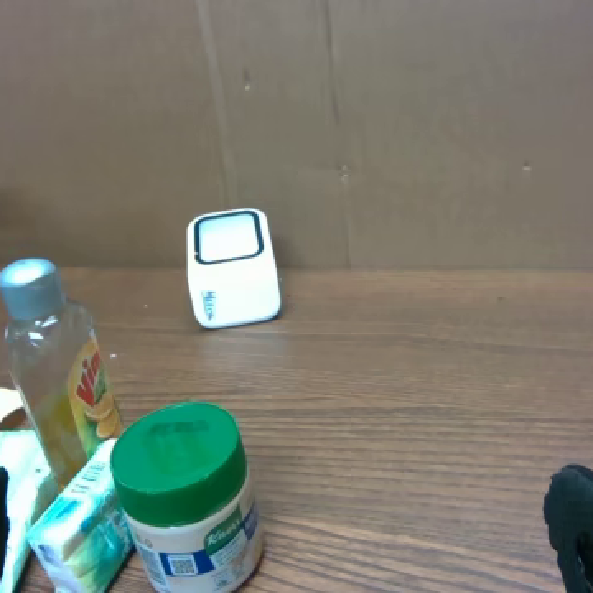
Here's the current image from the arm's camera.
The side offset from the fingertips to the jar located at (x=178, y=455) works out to 58 millimetres left.
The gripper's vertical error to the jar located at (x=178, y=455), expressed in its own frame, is 111 millimetres down.
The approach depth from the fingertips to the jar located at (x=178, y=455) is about 135 millimetres.
